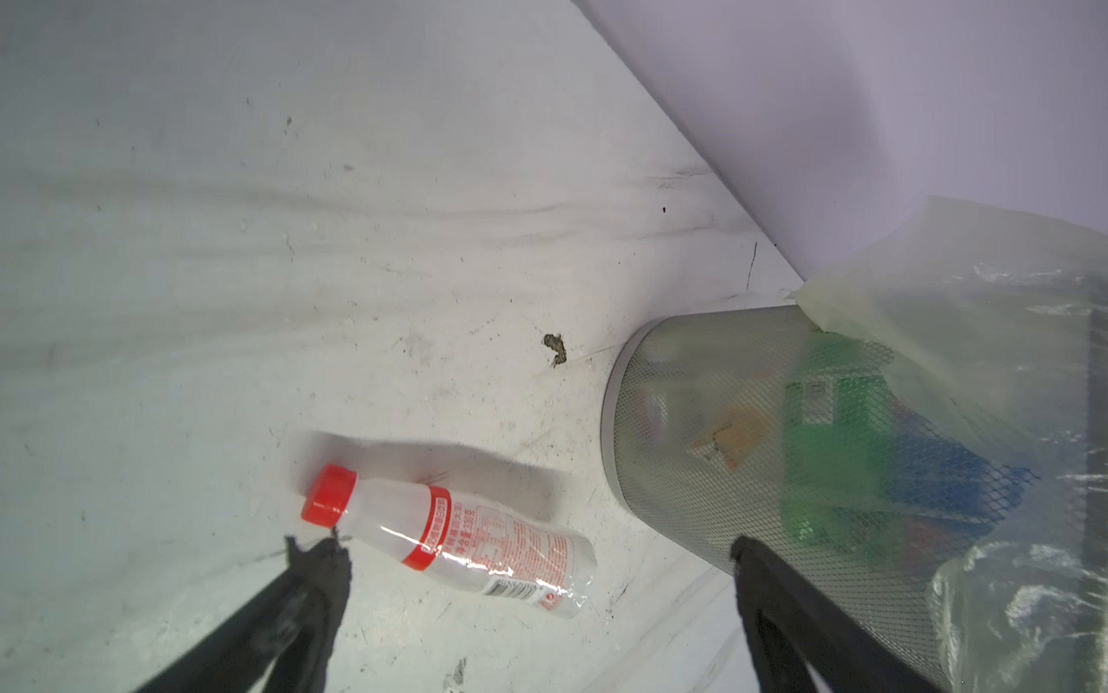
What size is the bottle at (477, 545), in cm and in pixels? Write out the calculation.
True size ≈ 19.5 cm
Endpoints: (311, 488), (588, 584)
Apparent size = sqrt((588 - 311)^2 + (584 - 488)^2) = 293 px
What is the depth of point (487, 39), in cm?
28.8
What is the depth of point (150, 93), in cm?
18.3
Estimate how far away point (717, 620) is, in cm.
53.2
